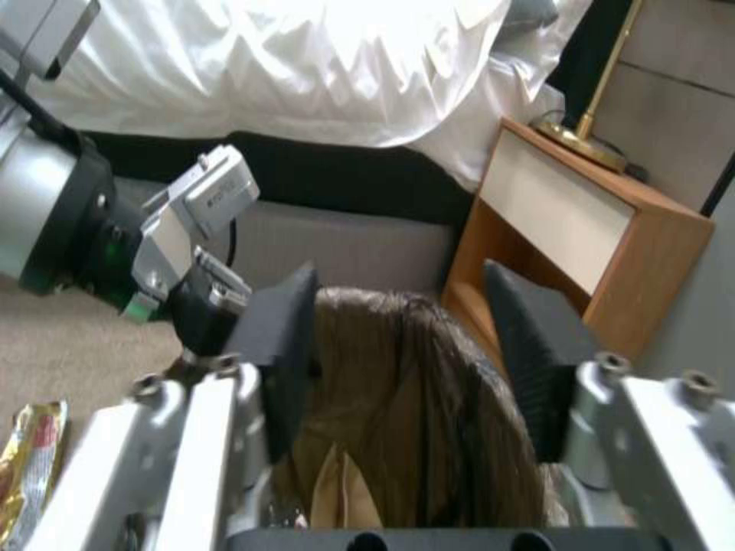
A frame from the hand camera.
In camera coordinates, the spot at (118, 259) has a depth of 267 mm.
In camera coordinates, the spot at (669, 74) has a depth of 893 mm.
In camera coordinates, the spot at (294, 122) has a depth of 714 mm.
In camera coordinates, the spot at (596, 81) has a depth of 1024 mm.
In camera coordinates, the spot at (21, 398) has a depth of 489 mm.
